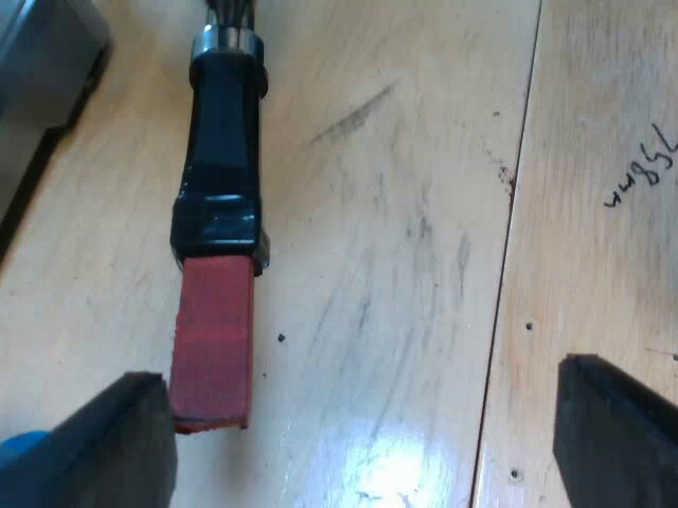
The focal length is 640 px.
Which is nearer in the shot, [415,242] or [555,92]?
[415,242]

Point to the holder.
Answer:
[217,223]

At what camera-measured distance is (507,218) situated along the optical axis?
34.0 centimetres

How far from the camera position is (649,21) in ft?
1.310

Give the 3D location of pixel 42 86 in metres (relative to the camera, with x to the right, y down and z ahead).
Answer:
(-0.154, -0.093, 0.327)

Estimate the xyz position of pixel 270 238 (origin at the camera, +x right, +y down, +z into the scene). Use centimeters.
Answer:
(-4.0, -1.6, 33.5)

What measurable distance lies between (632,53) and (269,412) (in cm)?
29.9

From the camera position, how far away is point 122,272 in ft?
1.074

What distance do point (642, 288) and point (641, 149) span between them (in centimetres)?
8.5

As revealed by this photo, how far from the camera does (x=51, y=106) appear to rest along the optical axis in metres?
0.335

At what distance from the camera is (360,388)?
0.301 meters

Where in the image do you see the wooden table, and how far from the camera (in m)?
(424, 265), 0.328 m

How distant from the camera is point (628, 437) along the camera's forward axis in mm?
93

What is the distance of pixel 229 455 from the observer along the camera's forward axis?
0.288 m

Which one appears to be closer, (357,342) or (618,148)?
(357,342)

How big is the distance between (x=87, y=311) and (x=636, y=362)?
0.265 metres

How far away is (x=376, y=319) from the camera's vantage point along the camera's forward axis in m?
0.316

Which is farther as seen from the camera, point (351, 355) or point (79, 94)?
point (79, 94)

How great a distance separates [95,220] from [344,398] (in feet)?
0.531

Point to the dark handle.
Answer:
[222,127]
